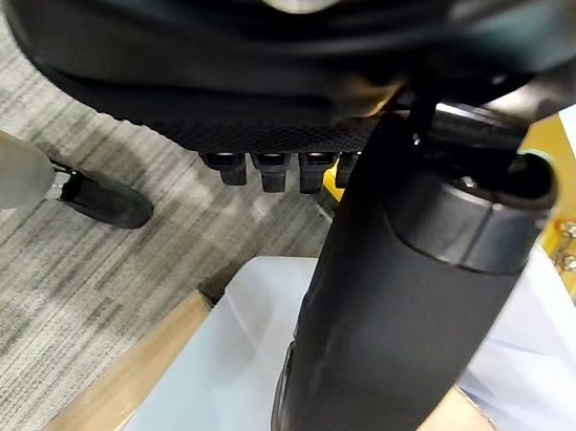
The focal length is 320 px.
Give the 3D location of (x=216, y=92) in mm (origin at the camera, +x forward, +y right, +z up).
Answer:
(60, -13, 23)

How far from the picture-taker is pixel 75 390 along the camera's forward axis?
0.551 m

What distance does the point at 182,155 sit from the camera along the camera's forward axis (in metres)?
0.580

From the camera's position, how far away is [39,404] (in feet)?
1.766

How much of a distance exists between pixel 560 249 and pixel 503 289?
929 millimetres

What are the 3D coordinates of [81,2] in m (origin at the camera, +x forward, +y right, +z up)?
(0.046, -0.029, 0.030)

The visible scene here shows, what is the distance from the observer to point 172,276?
591 mm

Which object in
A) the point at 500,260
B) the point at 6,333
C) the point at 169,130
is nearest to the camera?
the point at 500,260

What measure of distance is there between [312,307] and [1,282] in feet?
2.067

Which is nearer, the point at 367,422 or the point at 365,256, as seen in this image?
the point at 365,256

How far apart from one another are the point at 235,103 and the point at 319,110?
16mm

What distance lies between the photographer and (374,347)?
7.6 centimetres

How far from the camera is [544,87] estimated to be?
0.054 m

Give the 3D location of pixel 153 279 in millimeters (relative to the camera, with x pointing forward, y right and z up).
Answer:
(580, -242, -116)

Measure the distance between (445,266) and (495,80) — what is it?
3.4 cm

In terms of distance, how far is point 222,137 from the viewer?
0.284 ft

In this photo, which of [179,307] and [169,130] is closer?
[169,130]

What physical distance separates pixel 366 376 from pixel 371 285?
28 millimetres

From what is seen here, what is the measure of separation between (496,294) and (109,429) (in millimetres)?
557

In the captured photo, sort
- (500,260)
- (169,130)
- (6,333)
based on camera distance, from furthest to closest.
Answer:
1. (6,333)
2. (169,130)
3. (500,260)

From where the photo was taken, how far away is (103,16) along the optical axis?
0.157ft

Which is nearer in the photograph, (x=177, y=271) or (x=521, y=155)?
(x=521, y=155)

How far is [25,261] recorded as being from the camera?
0.522 meters
